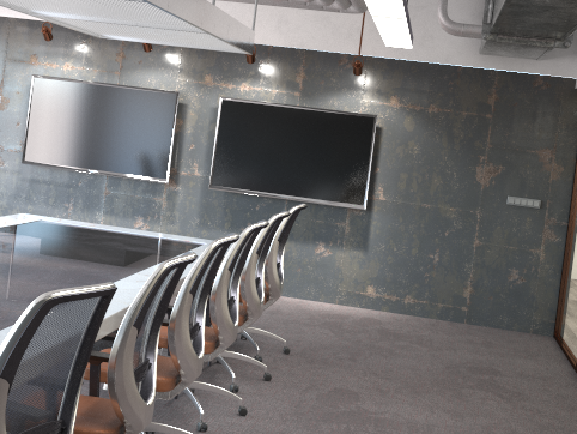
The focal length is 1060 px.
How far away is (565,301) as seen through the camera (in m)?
10.3

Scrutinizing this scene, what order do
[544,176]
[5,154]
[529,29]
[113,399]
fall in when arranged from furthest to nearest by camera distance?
[5,154], [544,176], [529,29], [113,399]

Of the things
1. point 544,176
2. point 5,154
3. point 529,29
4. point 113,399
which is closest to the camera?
point 113,399

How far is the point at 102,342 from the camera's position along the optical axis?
24.3 feet

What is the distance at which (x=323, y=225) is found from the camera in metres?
10.9

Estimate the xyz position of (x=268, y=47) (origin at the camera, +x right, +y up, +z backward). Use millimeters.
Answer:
(-203, 1741, -10828)

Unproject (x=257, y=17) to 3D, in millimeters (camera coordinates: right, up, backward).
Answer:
(-314, 2052, -10826)

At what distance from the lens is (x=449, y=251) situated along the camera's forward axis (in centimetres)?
1072

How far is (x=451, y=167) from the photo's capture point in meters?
10.7

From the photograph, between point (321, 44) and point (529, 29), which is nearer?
point (529, 29)

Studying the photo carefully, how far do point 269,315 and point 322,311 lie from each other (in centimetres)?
81

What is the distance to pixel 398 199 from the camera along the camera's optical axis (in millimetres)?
10755

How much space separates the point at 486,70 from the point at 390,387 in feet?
13.8

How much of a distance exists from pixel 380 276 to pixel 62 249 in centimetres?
462

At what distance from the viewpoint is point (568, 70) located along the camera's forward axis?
34.3ft

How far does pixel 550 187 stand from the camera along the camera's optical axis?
10.5 metres

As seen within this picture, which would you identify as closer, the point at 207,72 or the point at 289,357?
the point at 289,357

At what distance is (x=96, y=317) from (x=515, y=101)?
781cm

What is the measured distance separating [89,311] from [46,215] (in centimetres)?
808

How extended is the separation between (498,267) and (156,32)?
449 centimetres

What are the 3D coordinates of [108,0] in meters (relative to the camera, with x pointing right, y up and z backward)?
(-1.04, 1.24, -6.01)

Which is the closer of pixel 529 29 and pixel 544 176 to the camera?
pixel 529 29

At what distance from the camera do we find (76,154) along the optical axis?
1105cm
